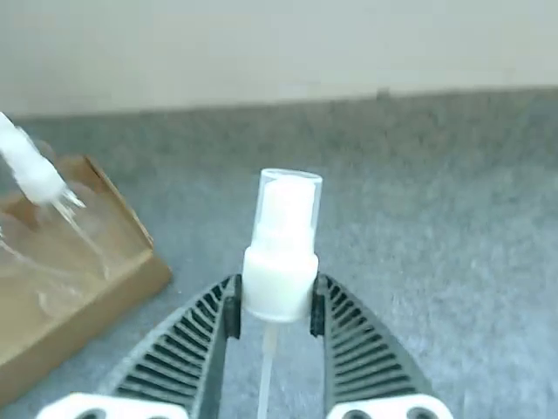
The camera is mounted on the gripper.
Could you estimate how far pixel 50,228 is from the camera (mm)? Answer in a sentence. Answer: From where the picture was taken, pixel 50,228 is about 382 mm away.
I'm wondering how far pixel 511,38 is from pixel 179,178. Answer in mm. Answer in a sentence. Answer: Between pixel 179,178 and pixel 511,38, the distance is 337 mm.
depth from camera for pixel 364,238
Answer in mm. Answer in a sentence. Answer: From the viewpoint of this photo, pixel 364,238 is 321 mm away.
Could you tell me how far apart pixel 56,126 and pixel 370,208 really are (mm)? Answer in a sentence. Answer: The segment joining pixel 56,126 and pixel 370,208 has a length of 402 mm.
Is pixel 456,199 farther from the camera than pixel 179,178, or is it the other way around? Answer in a sentence. Answer: When pixel 456,199 and pixel 179,178 are compared by camera distance, the farther is pixel 179,178.
Which is farther from the spot the photo was taken from, pixel 56,126 or pixel 511,38? Answer in a sentence. Answer: Between pixel 56,126 and pixel 511,38, the object deeper in the scene is pixel 56,126.
